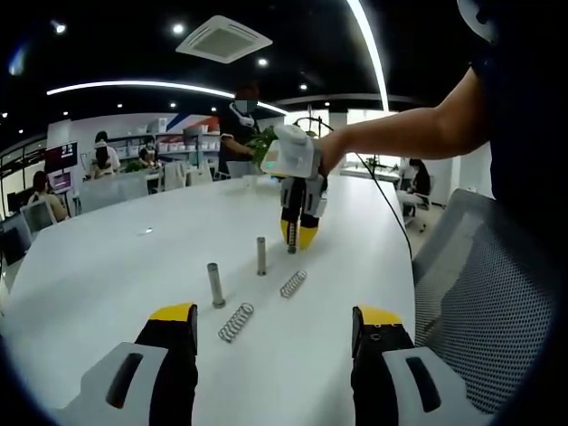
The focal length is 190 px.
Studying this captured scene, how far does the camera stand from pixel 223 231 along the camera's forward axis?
0.43m

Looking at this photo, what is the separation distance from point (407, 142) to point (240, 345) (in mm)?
361

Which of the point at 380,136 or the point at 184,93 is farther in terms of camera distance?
the point at 184,93

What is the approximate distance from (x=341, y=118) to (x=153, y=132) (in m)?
5.16

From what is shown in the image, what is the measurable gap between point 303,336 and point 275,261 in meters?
0.16

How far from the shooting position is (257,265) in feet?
0.98

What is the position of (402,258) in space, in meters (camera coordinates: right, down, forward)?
(0.231, 0.086, 0.314)

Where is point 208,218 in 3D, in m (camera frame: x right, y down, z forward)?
(-0.217, 0.015, 0.520)

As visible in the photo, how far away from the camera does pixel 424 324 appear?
0.17 metres

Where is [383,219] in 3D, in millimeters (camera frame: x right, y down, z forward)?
(310, 18, 542)

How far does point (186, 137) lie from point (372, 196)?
4129 mm

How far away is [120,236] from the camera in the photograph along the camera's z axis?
0.36m

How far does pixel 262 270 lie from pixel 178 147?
501.0 centimetres

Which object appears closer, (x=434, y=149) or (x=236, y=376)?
(x=236, y=376)

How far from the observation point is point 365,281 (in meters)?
0.25

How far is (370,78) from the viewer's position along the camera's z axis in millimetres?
3186

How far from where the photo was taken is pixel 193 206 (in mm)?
651

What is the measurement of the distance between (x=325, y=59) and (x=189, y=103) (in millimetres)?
3640

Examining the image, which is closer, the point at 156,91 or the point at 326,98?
the point at 156,91

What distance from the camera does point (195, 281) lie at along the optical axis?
243 millimetres

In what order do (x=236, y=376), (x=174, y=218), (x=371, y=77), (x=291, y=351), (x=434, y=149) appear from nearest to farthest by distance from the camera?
1. (x=236, y=376)
2. (x=291, y=351)
3. (x=434, y=149)
4. (x=174, y=218)
5. (x=371, y=77)

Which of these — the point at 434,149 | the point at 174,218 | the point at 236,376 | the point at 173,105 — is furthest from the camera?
the point at 173,105

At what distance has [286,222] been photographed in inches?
13.36
